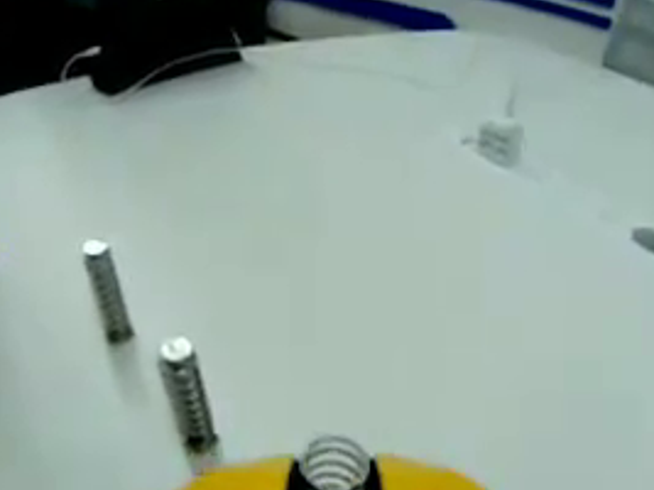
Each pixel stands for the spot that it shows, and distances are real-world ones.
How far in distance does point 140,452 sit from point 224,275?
0.425 feet

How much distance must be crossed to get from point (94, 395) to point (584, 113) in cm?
64.0

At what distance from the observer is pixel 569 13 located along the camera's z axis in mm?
1985

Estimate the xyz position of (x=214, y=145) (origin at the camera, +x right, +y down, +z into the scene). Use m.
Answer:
(-0.105, -0.092, 0.467)

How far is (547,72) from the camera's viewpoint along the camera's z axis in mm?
782

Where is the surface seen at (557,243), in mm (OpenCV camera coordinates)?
(165, 1, 344)

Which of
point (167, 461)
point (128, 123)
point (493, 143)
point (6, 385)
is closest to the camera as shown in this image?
point (167, 461)

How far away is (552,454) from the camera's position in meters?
0.202

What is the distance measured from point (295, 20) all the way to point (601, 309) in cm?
426.1

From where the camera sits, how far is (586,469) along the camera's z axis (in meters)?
0.193

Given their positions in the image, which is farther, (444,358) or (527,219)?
(527,219)

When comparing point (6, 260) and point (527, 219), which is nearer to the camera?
point (6, 260)

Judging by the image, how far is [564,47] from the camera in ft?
6.848

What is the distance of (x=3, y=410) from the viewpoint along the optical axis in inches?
8.16

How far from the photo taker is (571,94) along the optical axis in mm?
684

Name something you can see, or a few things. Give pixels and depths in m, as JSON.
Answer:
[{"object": "spring", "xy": [331, 469], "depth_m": 0.117}]

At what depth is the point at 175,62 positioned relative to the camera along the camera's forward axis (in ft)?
2.146

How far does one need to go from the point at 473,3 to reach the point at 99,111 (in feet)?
8.031
